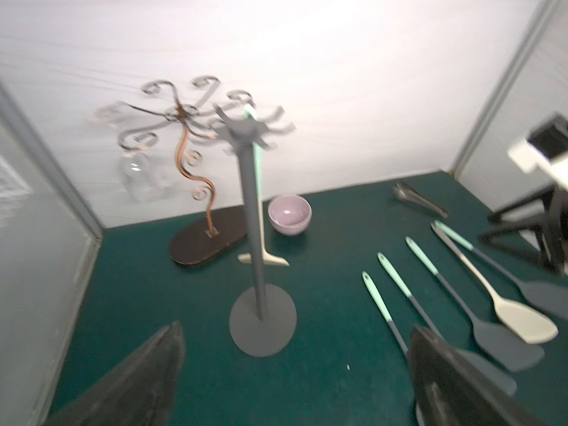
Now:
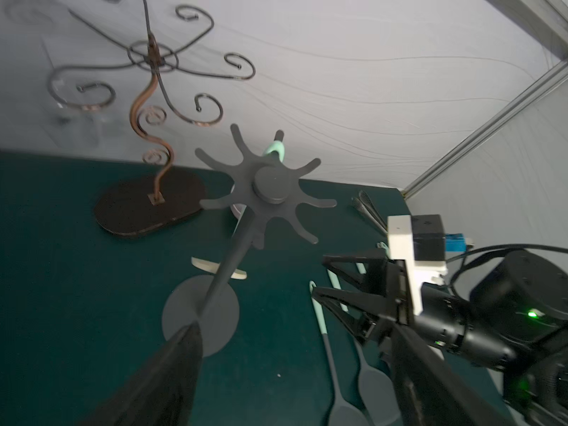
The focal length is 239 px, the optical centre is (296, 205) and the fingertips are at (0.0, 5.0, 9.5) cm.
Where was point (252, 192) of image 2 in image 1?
[230, 136]
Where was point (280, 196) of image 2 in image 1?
[247, 128]
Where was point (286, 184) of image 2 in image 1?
[253, 122]
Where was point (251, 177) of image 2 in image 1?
[228, 127]
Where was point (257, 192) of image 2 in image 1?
[233, 133]
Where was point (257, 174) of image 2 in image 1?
[231, 124]
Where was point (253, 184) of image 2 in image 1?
[230, 130]
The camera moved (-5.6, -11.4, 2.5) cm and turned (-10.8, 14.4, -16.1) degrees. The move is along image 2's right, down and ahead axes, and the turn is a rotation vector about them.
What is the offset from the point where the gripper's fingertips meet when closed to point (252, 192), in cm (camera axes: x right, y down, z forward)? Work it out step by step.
Match in image 1: (230, 136)
Lens distortion: small
Without the rotation = (230, 136) rotated by (10.8, -14.4, 16.1) degrees = (184, 45)
Shift in y = 45 - 192 = -147 px
Pixels from centre = 45 - 205 = -160 px
Depth = (focal length * move down - pixels from centre * move ahead) / shift = (239 * (-11.4) - (-160) * 2.5) / (-147) = (-2724.6 - (-400)) / (-147) = -2324.6 / (-147) = 15.8 cm
Right of the camera = (x - centre x) * depth / focal length = (252 - 296) * 15.8 / 239 = -2.9 cm
Down from the camera = (y - centre y) * depth / focal length = (192 - 205) * 15.8 / 239 = -0.9 cm
From the fingertips = (right, down, depth) - fingertips = (-2.9, -0.9, 15.8) - (0.0, 5.0, 9.5) = (-2.9, -5.9, 6.3) cm
Is that point where the fingertips would close? no
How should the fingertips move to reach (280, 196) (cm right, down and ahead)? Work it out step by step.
Match in image 1: (247, 128)
Lens distortion: small
Without the rotation = (247, 128) rotated by (10.8, -14.4, 16.1) degrees = (208, 44)
Shift in y = 44 - 196 = -152 px
Pixels from centre = 44 - 205 = -161 px
Depth = (focal length * move down - pixels from centre * move ahead) / shift = (239 * (-11.4) - (-161) * 2.5) / (-152) = (-2724.6 - (-402.5)) / (-152) = -2322.1 / (-152) = 15.3 cm
Right of the camera = (x - centre x) * depth / focal length = (280 - 296) * 15.3 / 239 = -1.0 cm
Down from the camera = (y - centre y) * depth / focal length = (196 - 205) * 15.3 / 239 = -0.6 cm
From the fingertips = (right, down, depth) - fingertips = (-1.0, -0.6, 15.3) - (0.0, 5.0, 9.5) = (-1.0, -5.6, 5.8) cm
Is that point where the fingertips would close? no
